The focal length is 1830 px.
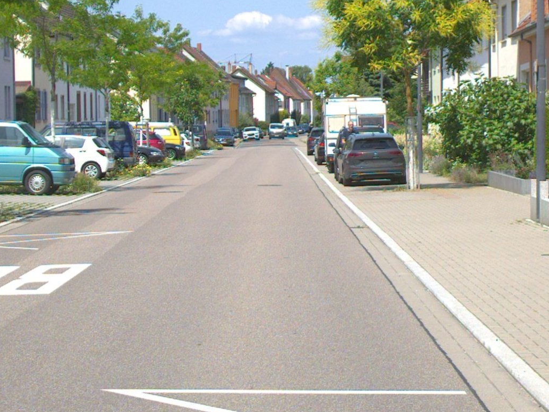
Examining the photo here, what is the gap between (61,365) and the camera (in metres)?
12.2

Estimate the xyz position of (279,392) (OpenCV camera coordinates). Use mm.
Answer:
(29, 1104, 10960)

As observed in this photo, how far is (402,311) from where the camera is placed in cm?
1579

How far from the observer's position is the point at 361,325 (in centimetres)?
1465

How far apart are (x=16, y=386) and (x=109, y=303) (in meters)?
5.43

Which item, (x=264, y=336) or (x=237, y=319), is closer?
(x=264, y=336)

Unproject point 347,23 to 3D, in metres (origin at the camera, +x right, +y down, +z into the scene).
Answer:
(1.77, -4.36, 43.94)

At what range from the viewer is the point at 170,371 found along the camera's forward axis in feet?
38.9

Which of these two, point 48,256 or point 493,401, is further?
point 48,256

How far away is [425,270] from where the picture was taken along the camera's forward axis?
66.9 ft

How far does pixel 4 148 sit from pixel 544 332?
3387 cm

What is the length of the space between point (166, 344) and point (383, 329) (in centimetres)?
192

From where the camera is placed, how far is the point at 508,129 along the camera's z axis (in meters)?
54.2

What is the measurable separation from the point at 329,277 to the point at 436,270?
135 centimetres

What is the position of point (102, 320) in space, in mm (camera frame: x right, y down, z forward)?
(-1411, 933, 15000)

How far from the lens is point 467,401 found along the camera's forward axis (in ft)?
34.7

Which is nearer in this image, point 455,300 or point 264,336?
point 264,336

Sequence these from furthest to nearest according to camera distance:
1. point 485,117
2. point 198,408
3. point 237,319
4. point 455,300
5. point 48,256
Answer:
point 485,117 → point 48,256 → point 455,300 → point 237,319 → point 198,408

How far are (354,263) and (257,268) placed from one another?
1.31 meters

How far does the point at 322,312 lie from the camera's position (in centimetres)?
1568

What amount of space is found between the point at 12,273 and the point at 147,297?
3638 mm

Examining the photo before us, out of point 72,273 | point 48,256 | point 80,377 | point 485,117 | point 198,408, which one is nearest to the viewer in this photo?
point 198,408

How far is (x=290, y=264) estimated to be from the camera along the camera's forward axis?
21.0m
